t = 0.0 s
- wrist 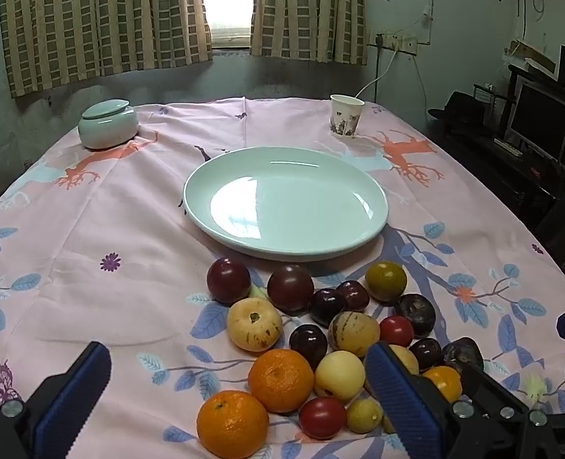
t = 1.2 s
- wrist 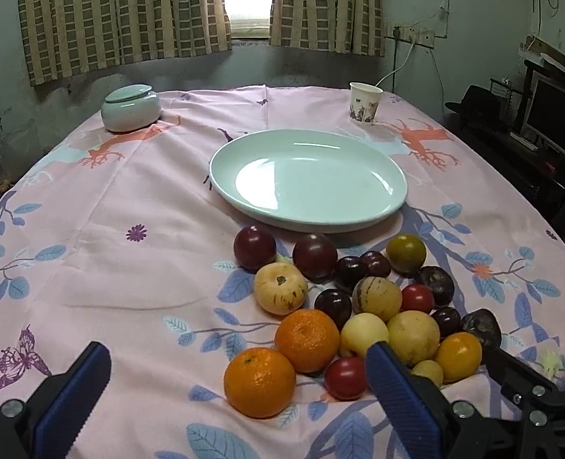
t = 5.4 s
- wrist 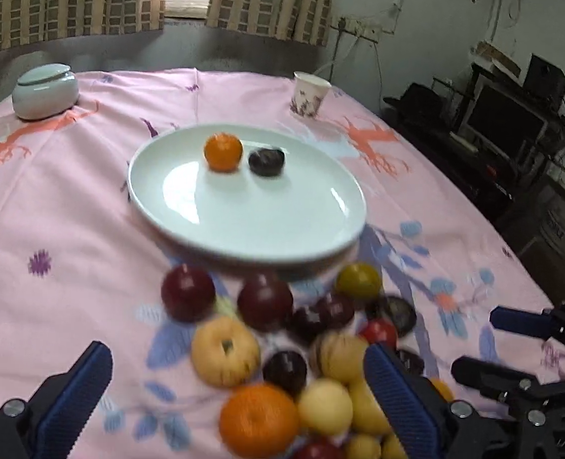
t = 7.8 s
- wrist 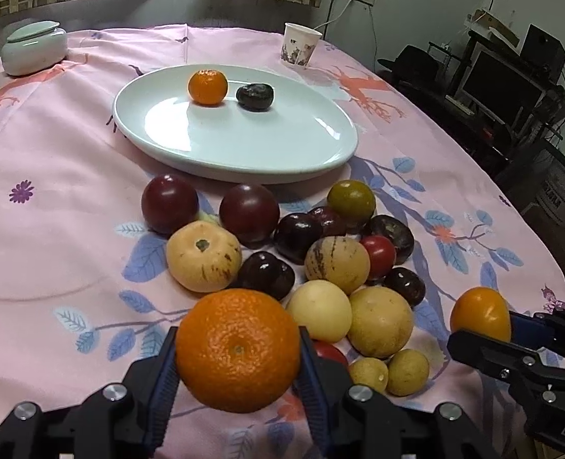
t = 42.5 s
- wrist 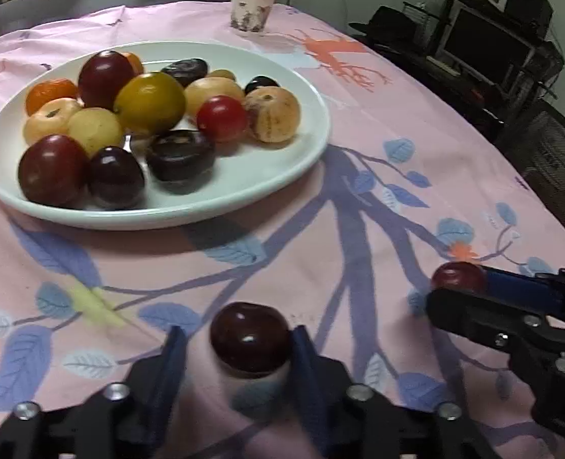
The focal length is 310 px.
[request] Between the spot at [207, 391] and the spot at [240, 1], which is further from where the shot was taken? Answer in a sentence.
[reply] Between the spot at [240, 1] and the spot at [207, 391], the one lying at greater depth is the spot at [240, 1].
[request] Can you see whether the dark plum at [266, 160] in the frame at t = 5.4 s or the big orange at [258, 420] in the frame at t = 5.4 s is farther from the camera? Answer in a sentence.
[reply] Comparing the big orange at [258, 420] in the frame at t = 5.4 s and the dark plum at [266, 160] in the frame at t = 5.4 s, the more distant object is the dark plum.
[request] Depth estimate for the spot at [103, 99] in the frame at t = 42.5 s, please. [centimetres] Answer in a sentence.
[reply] The picture puts the spot at [103, 99] in the frame at t = 42.5 s at a depth of 15 cm.
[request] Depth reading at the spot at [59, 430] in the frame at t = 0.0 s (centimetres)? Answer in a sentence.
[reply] In camera coordinates, the spot at [59, 430] in the frame at t = 0.0 s has a depth of 5 cm.
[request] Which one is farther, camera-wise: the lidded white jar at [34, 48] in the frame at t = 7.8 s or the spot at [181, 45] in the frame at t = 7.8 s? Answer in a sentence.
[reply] In terms of distance to the camera, between the lidded white jar at [34, 48] in the frame at t = 7.8 s and the spot at [181, 45] in the frame at t = 7.8 s the larger belongs to the spot at [181, 45] in the frame at t = 7.8 s.
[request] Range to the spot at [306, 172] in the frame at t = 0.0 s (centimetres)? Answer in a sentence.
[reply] From where the picture was taken, the spot at [306, 172] in the frame at t = 0.0 s is about 47 cm away.
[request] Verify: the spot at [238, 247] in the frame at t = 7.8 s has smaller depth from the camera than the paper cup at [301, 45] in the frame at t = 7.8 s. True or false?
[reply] true
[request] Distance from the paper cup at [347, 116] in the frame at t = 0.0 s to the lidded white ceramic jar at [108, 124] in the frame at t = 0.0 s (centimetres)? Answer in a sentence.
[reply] The real-world distance between the lidded white ceramic jar at [108, 124] in the frame at t = 0.0 s and the paper cup at [347, 116] in the frame at t = 0.0 s is approximately 49 cm.
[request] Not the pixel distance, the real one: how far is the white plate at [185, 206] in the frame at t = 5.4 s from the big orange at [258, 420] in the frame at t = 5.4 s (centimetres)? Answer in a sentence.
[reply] In the real scene, the white plate at [185, 206] in the frame at t = 5.4 s and the big orange at [258, 420] in the frame at t = 5.4 s are separated by 22 cm, point to point.
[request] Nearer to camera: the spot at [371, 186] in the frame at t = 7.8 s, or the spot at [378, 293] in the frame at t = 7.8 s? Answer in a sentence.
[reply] Looking at the spot at [371, 186] in the frame at t = 7.8 s and the spot at [378, 293] in the frame at t = 7.8 s, the camera sits closer to the spot at [378, 293] in the frame at t = 7.8 s.
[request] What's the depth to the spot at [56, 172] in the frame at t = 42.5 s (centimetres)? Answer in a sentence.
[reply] The distance from the camera to the spot at [56, 172] in the frame at t = 42.5 s comes out to 12 cm.
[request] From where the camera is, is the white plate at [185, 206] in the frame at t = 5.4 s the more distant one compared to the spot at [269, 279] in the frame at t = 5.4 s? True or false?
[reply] true
